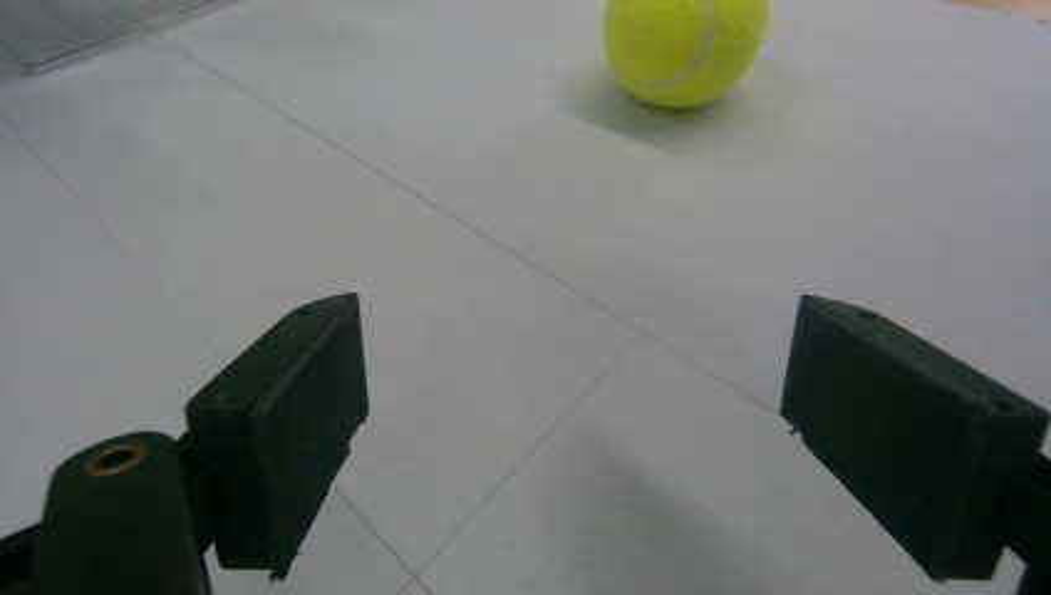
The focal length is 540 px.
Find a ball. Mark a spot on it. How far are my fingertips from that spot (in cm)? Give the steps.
Where the fingertips would meet: pixel (567, 328), depth ≈ 11.2 cm
Ball: pixel (685, 45), depth ≈ 20.6 cm
Ahead = object depth − fingertip depth = 20.6 − 11.2 = 9.4 cm
Right of the fingertips ≈ 5.3 cm
Down from the fingertips ≈ -10.3 cm
Total distance = √(ahead² + right² + down²) = √(9.4² + 5.3² + (-10.3)²) = 14.9 cm
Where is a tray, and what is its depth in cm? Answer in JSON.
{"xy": [85, 26], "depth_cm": 33.5}
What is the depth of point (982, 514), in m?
0.065
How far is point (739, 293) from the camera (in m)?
0.176
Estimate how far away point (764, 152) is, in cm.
22.4
